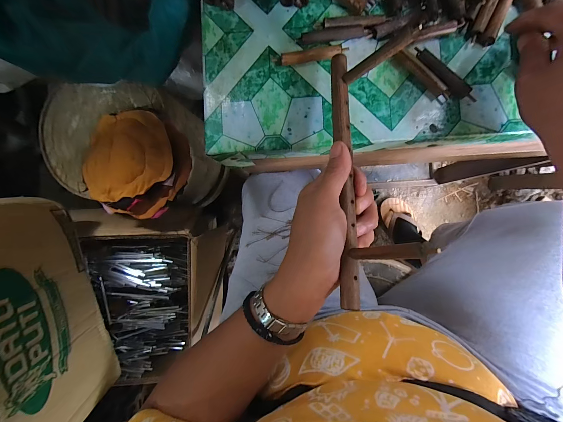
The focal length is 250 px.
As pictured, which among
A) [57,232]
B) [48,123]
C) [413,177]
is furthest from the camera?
[413,177]

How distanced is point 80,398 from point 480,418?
1.745 feet

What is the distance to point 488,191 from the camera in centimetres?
81.1

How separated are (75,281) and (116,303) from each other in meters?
0.123

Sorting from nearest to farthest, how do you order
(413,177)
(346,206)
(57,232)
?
(346,206) < (57,232) < (413,177)

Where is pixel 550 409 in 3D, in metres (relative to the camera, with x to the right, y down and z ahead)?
(0.307, 0.226, 0.288)

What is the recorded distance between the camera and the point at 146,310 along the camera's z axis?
554 mm

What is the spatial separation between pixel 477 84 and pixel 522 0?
92mm

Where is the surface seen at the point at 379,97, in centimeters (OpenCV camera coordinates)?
(10.4, -12.0, 26.7)

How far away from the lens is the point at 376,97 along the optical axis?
0.267 metres

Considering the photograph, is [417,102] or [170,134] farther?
[170,134]

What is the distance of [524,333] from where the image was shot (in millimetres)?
309

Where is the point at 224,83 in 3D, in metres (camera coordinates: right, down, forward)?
(-0.062, -0.139, 0.275)

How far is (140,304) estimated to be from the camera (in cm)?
54.1

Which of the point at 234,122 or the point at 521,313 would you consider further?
the point at 521,313

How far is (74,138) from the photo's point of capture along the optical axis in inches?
18.53

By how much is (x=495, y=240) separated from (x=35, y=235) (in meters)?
0.678

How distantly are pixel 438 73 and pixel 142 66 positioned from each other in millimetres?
330

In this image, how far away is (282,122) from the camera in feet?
0.891

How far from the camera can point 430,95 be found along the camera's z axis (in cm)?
26.4

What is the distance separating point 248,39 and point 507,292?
0.444 metres

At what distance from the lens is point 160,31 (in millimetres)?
286

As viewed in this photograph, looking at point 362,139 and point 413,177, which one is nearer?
point 362,139
